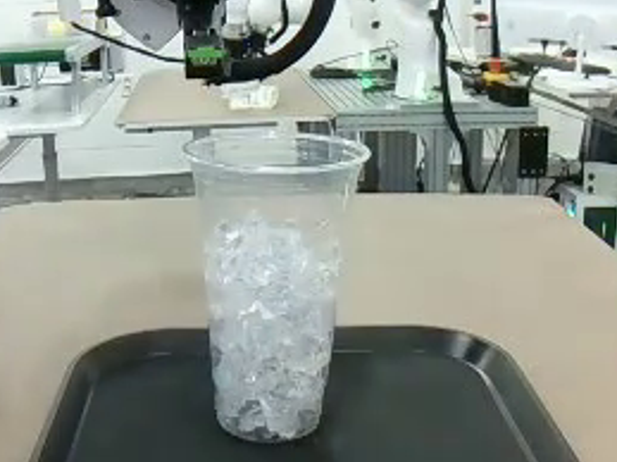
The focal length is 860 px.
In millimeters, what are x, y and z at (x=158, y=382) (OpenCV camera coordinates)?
(-89, 90, 504)

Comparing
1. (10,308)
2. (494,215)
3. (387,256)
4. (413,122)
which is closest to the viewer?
(10,308)

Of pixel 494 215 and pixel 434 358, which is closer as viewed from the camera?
pixel 434 358

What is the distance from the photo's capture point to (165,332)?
54.0cm

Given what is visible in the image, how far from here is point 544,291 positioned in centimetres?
65.0

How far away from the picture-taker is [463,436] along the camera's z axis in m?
0.448

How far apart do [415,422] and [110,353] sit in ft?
0.628

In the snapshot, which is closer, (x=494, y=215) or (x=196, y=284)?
(x=196, y=284)

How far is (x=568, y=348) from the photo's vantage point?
1.823 ft

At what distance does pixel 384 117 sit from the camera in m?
2.283

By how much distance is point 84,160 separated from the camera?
152.50 inches

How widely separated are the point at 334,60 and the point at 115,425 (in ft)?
8.931

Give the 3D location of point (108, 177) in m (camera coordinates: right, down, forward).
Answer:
(-0.918, -0.254, 3.917)

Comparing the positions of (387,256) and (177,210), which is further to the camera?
(177,210)

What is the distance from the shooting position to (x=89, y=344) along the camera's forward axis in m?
0.552

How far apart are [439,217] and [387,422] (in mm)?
385

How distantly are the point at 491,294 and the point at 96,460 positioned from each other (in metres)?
0.344

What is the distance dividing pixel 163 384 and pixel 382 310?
0.594ft

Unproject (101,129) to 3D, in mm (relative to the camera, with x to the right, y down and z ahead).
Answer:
(-928, -467, 3820)

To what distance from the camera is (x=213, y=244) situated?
16.17 inches

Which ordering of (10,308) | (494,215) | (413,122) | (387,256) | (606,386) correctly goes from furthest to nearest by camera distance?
(413,122) > (494,215) > (387,256) > (10,308) > (606,386)

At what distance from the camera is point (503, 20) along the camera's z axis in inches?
102.85

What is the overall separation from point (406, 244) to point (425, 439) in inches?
12.75
